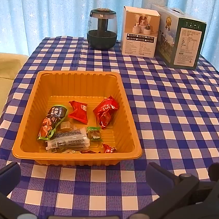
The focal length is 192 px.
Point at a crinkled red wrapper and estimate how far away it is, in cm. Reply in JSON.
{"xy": [106, 111], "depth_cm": 43.0}
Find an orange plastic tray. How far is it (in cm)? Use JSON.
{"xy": [78, 78], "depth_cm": 50.1}
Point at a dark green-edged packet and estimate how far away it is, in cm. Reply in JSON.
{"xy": [51, 122], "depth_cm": 40.3}
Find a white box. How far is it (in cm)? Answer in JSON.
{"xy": [139, 32], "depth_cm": 67.5}
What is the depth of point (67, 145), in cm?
37.9
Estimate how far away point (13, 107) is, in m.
0.484
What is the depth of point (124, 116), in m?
0.388
